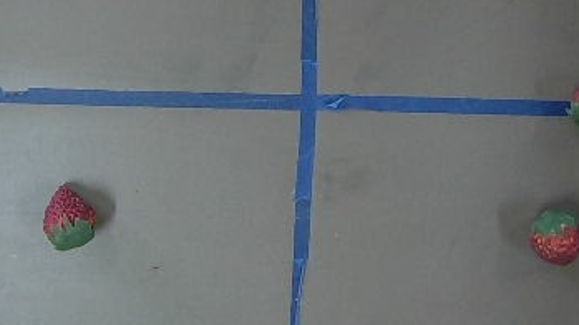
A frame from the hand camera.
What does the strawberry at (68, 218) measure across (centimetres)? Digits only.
3.3
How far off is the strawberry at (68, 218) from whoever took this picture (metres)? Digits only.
0.455
